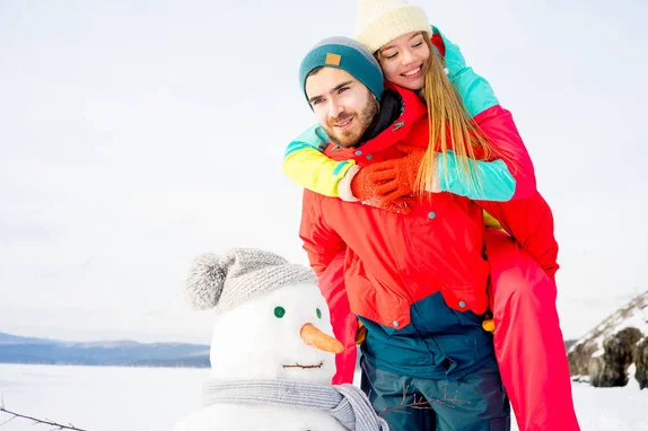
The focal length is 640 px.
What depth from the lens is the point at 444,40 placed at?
2.17 metres

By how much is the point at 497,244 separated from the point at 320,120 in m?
0.70

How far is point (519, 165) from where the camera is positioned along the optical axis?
1860 mm

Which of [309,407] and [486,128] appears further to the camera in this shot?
[486,128]

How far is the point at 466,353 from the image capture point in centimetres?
206

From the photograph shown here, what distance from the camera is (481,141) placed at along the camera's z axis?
74.9 inches

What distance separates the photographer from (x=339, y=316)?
2.17 metres

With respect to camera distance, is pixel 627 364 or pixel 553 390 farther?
pixel 627 364

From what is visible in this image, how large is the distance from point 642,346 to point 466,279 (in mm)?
5137

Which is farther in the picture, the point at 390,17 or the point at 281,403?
the point at 390,17

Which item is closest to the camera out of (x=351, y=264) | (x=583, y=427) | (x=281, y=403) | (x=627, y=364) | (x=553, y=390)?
(x=281, y=403)

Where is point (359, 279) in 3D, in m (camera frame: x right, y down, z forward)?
(0.12, 0.21, 2.11)

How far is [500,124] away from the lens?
1961 millimetres

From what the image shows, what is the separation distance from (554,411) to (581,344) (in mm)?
6098

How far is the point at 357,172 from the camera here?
1860 millimetres

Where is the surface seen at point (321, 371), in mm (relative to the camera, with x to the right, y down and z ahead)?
(-6, 354, 1449)

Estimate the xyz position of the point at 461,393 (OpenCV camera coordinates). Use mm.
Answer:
(441, 571, 2057)

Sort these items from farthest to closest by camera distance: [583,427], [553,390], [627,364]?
[627,364] → [583,427] → [553,390]

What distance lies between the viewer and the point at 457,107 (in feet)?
6.37

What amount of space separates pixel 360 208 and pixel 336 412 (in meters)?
0.74

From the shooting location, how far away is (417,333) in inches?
82.1

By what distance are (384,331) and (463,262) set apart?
1.24 feet

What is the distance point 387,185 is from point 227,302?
1.94 feet
